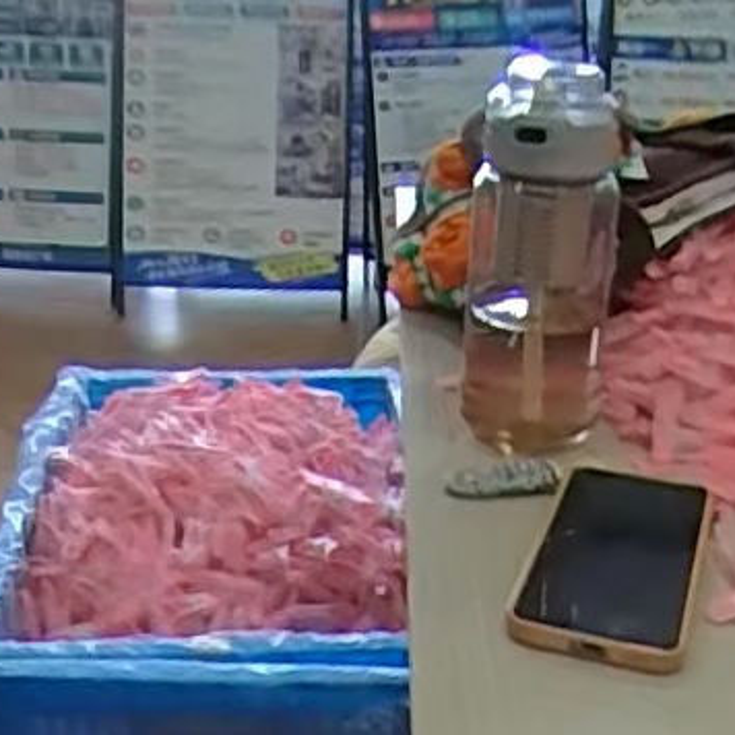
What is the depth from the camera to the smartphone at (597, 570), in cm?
57.4
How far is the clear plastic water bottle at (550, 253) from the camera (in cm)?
67.9
